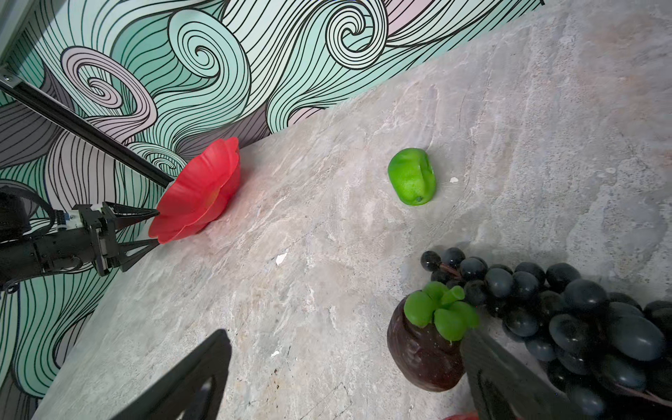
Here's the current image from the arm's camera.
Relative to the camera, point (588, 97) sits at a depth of 24 centimetres.
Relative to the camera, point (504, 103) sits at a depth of 29 centimetres.
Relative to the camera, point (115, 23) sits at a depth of 44 centimetres.
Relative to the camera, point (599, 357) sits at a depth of 12 centimetres.
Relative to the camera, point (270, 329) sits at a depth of 29 centimetres.
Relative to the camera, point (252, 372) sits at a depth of 27 centimetres.
